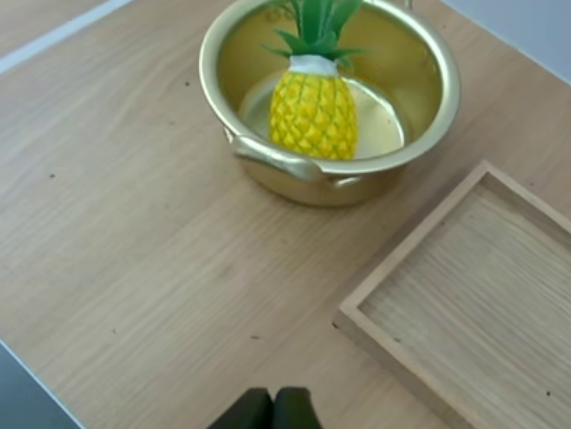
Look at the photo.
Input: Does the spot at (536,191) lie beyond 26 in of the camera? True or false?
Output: False
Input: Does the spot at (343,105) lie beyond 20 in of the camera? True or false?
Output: False
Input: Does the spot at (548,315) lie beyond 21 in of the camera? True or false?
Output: False
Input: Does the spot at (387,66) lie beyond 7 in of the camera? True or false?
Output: True
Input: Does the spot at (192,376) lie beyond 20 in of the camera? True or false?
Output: False
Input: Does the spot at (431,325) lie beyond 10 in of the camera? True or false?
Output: True
